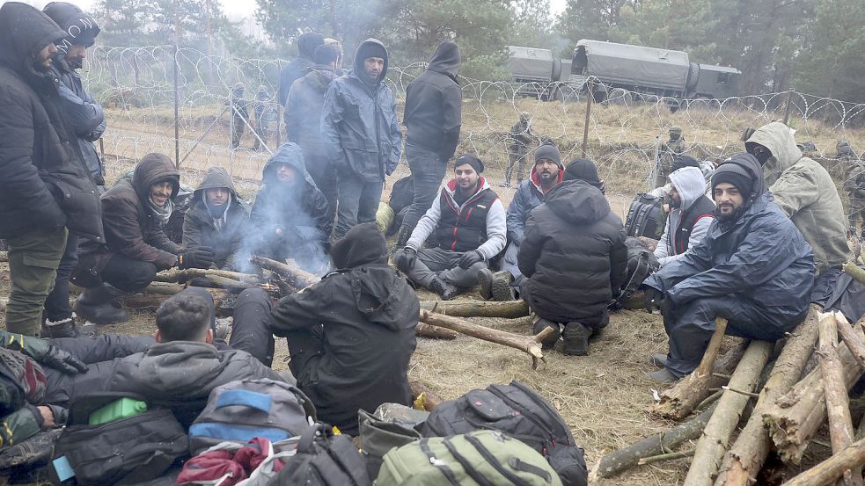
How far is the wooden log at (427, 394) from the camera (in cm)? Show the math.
Opposite edges: (412, 401), (443, 401)
Physical size ~ 20.3 cm
Size in pixels = 443 - 412 = 31 px
Focal length ~ 610 px
Distance = focal length * physical size / size in pixels = 610 * 20.3 / 31 = 399.5 cm
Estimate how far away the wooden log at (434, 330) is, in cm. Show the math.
Opposite edges: (415, 328), (456, 338)
Physical size ~ 37.4 cm
Size in pixels = sqrt((456 - 415)**2 + (338 - 328)**2) = 42 px
Distance = focal length * physical size / size in pixels = 610 * 37.4 / 42 = 543.2 cm
